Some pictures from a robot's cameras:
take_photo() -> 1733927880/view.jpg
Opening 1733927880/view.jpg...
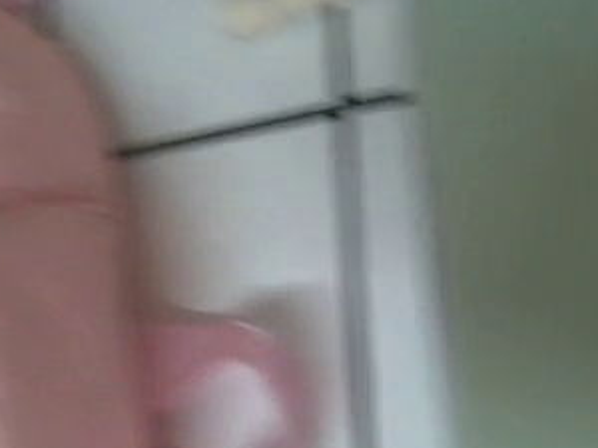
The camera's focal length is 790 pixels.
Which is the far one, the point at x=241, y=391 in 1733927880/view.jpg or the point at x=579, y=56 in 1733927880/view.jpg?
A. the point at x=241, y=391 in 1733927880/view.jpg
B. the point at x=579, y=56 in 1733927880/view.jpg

A

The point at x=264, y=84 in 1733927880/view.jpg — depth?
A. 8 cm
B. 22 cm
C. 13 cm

B

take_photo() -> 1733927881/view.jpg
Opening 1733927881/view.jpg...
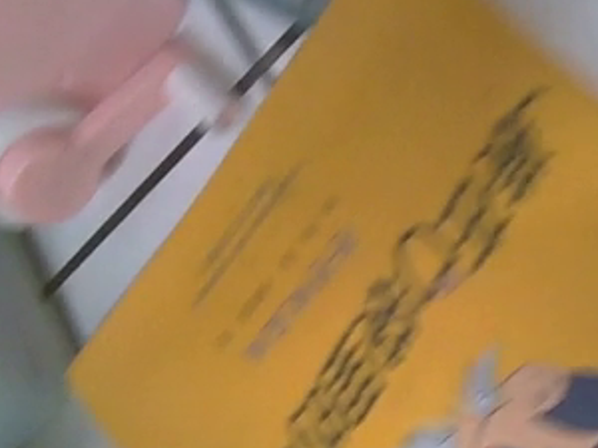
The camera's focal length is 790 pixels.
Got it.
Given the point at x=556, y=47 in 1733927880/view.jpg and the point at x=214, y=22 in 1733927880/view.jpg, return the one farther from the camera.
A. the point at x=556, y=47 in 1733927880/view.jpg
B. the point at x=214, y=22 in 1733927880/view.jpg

B

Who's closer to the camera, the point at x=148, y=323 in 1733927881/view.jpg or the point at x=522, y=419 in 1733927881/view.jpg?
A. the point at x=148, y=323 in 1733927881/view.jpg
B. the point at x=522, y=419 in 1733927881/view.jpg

B

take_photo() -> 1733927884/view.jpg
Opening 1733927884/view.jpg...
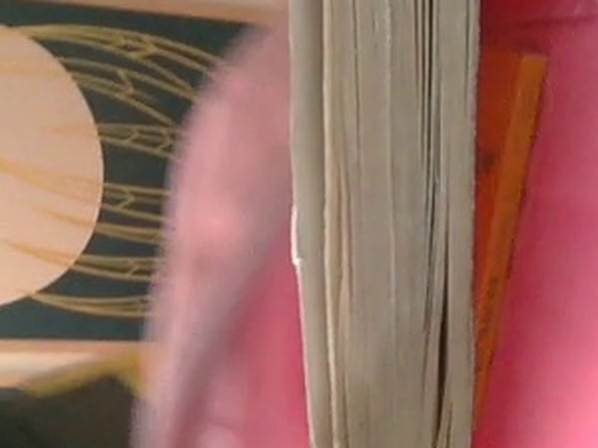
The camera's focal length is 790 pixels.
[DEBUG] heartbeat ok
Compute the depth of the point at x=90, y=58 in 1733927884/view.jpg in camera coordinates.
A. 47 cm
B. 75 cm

B

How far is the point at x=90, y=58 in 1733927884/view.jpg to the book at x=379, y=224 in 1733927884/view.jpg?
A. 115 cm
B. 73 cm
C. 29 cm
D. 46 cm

B

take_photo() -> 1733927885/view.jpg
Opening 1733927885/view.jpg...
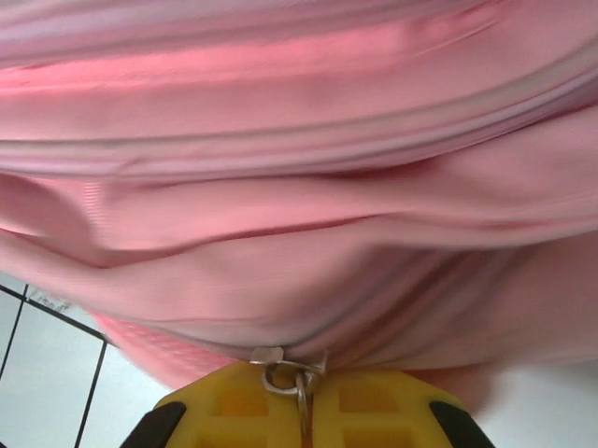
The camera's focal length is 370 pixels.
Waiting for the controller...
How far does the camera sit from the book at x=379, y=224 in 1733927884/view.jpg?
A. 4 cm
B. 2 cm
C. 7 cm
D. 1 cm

C

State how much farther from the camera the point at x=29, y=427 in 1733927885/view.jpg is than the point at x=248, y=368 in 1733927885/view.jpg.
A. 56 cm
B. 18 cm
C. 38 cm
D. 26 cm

B

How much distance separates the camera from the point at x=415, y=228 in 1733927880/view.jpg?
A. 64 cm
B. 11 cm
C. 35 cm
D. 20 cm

D

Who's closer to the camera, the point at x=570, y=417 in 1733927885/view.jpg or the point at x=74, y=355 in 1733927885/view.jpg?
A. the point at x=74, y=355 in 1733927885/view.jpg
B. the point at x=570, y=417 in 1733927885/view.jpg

B

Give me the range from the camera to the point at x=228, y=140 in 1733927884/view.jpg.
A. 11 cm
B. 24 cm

B

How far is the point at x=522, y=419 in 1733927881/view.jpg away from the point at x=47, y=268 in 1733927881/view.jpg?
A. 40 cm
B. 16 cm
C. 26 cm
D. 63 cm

B

